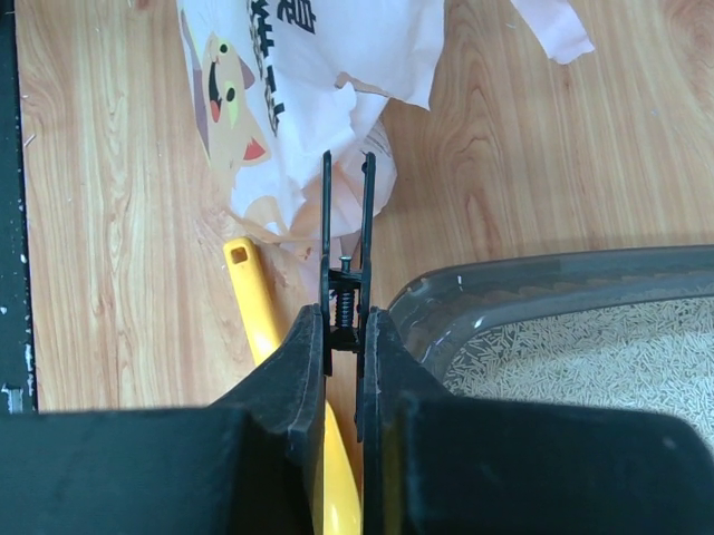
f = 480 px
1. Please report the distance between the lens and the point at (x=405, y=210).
36.6 centimetres
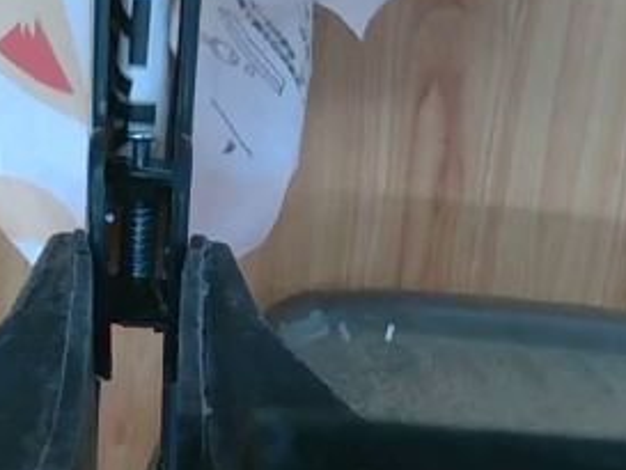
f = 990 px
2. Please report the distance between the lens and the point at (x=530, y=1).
35.2 centimetres
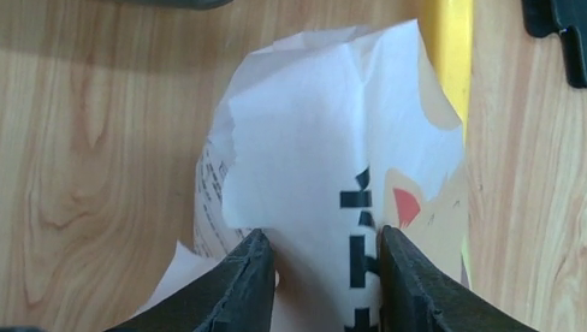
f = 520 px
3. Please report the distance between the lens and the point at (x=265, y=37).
28.6 centimetres
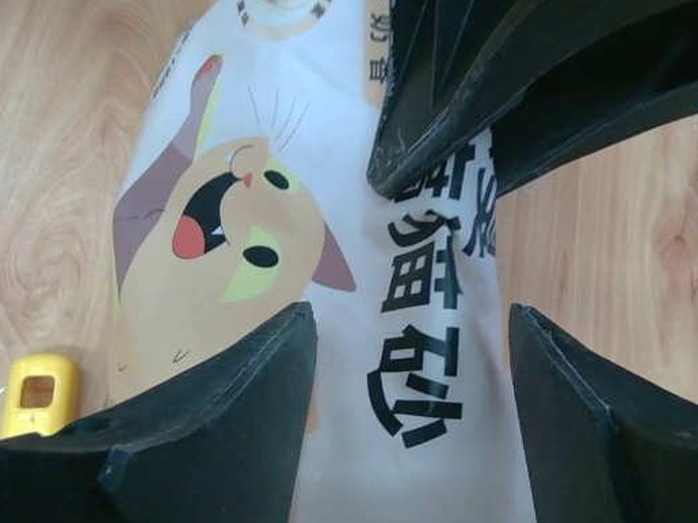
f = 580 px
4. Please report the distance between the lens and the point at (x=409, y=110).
13.7 centimetres
